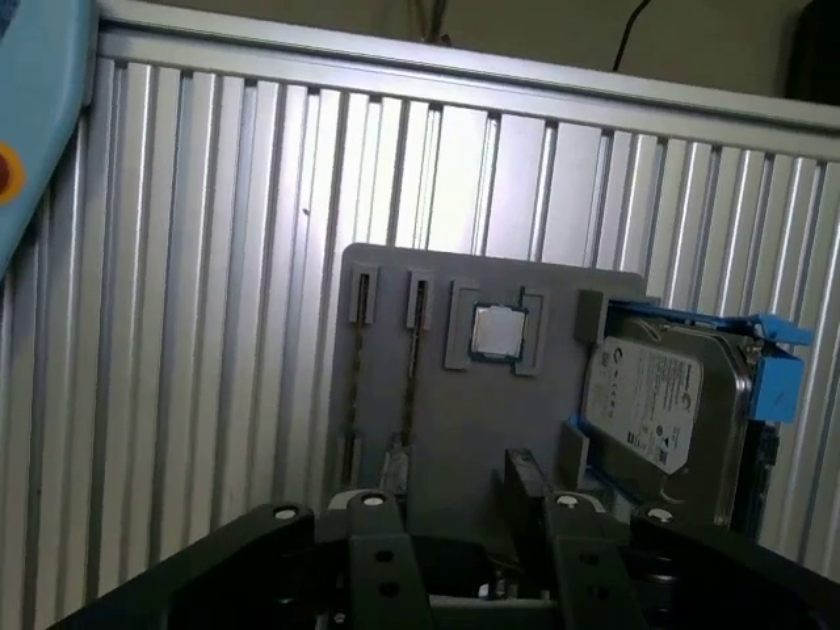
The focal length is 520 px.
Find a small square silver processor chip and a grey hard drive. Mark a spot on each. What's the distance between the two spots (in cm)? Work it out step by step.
Small square silver processor chip: pixel (500, 324), depth ≈ 33.6 cm
Grey hard drive: pixel (666, 399), depth ≈ 25.9 cm
Offset across the image ≈ 8.1 cm
Depth offset = 33.6 − 25.9 = 7.7 cm
Straight-line distance = √(offset across the image² + depth offset²) = √(8.1² + 7.7²) = 11.2 cm
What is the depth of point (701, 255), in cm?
36.4
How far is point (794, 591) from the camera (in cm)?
8.2
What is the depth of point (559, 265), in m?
0.349
